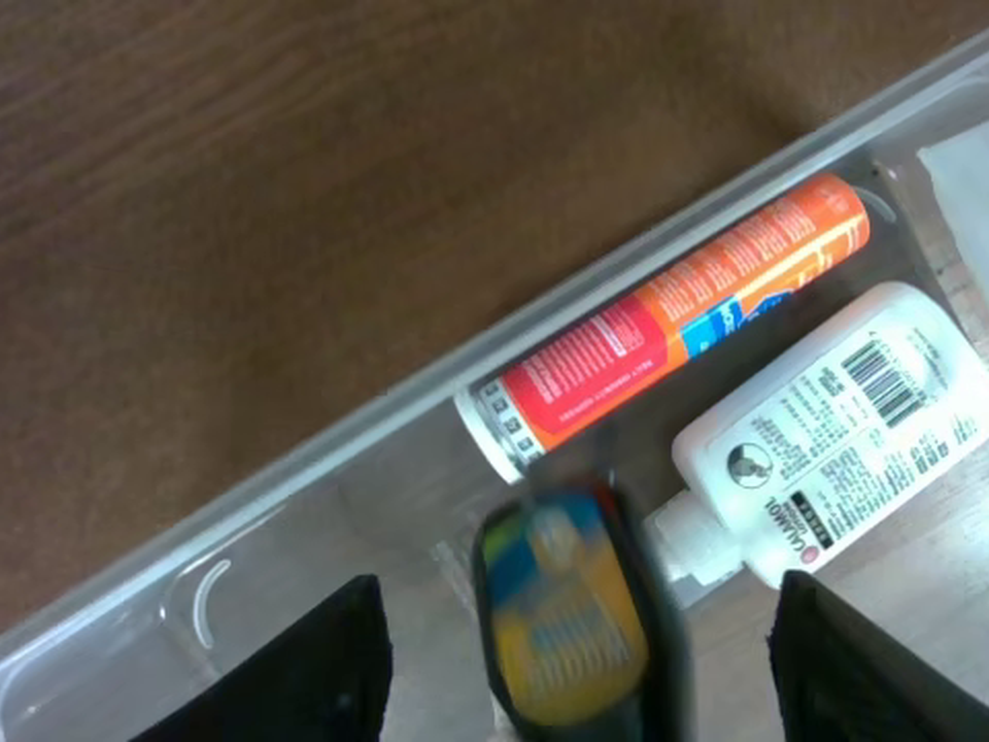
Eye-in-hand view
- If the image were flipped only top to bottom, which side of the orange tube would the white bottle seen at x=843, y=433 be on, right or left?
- Right.
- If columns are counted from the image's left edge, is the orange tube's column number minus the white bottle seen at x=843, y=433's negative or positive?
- Negative.
